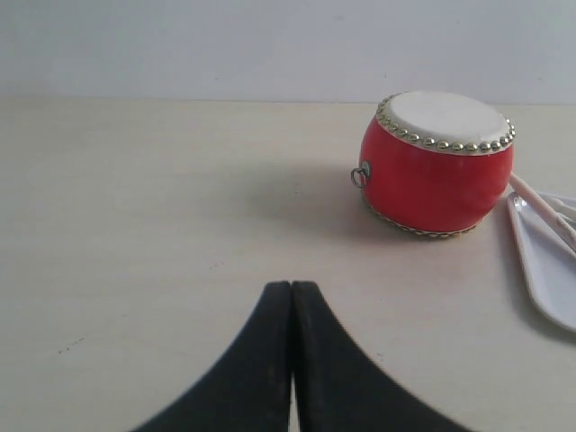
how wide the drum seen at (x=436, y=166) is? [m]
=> 0.135 metres
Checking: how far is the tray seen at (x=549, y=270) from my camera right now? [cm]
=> 39.5 centimetres
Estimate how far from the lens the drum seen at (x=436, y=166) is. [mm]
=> 375 millimetres
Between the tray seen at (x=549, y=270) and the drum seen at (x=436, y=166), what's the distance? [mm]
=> 141 millimetres
